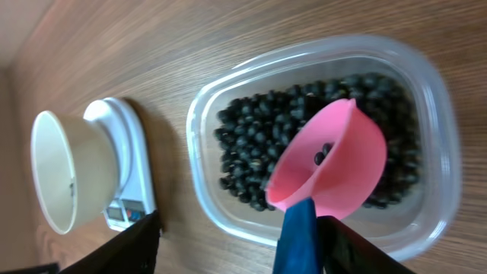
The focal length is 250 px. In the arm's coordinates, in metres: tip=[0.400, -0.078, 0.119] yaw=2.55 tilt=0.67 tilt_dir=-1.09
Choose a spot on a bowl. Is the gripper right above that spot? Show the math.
Bowl: at (74, 168)
Where the gripper would land: (334, 163)
Error right in the picture ≈ -0.263 m
Error up in the picture ≈ -0.028 m
Picture right, in the arm's axes = (cos(yaw), sin(yaw)) = (cos(2.55), sin(2.55)) = (-0.830, 0.558)
Picture up, in the arm's axes = (-sin(yaw), cos(yaw)) = (-0.558, -0.830)
Move = error right × picture right + error up × picture up = -0.263 × (-0.830, 0.558) + (-0.028) × (-0.558, -0.830) = (0.234, -0.124) m
New position = tip + move = (0.400, -0.078) + (0.234, -0.124) = (0.634, -0.202) m
Distance to move = √(0.234² + (-0.124)²) = 0.265 m
Lined up (within 0.02 m)? 0.265 ≥ 0.02, so no
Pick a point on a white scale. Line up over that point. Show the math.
White scale: at (109, 111)
Where the gripper would land: (334, 163)
Error right in the picture ≈ -0.307 m
Error up in the picture ≈ 0.036 m
Picture right, in the arm's axes = (cos(yaw), sin(yaw)) = (cos(2.55), sin(2.55)) = (-0.830, 0.558)
Picture up, in the arm's axes = (-sin(yaw), cos(yaw)) = (-0.558, -0.830)
Move = error right × picture right + error up × picture up = -0.307 × (-0.830, 0.558) + 0.036 × (-0.558, -0.830) = (0.235, -0.201) m
New position = tip + move = (0.400, -0.078) + (0.235, -0.201) = (0.635, -0.279) m
Distance to move = √(0.235² + (-0.201)²) = 0.309 m
Lined up before moving (within 0.02 m)? 0.309 ≥ 0.02, so no
